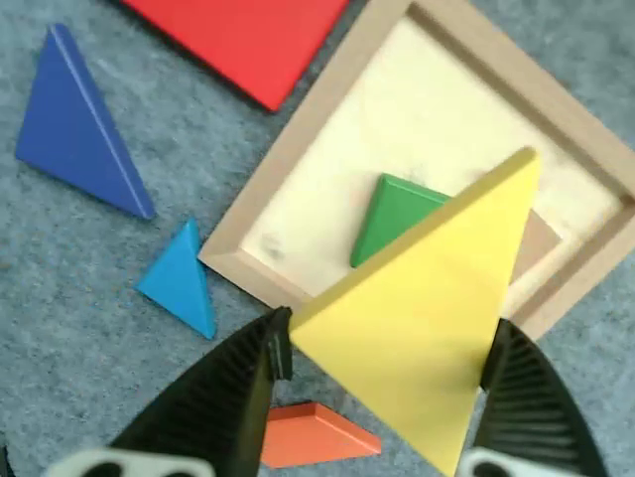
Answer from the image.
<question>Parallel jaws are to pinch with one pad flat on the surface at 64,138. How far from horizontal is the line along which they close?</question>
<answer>Around 89°.</answer>
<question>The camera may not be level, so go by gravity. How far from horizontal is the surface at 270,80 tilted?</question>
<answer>Around 2°.</answer>
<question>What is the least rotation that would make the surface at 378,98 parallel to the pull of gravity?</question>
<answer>Around 86°.</answer>
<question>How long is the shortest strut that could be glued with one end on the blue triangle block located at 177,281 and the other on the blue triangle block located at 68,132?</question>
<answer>Around 1cm.</answer>
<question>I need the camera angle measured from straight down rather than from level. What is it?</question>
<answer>Around 21°.</answer>
